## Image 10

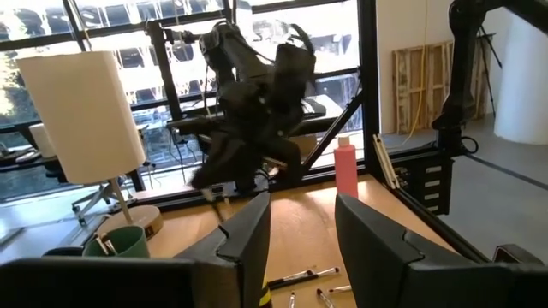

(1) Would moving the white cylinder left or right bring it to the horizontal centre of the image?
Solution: Right.
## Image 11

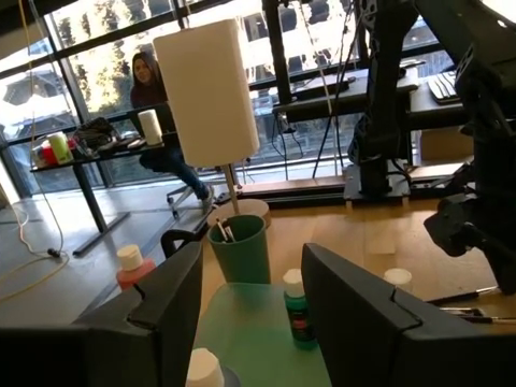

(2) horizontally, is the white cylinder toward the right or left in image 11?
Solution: Left.
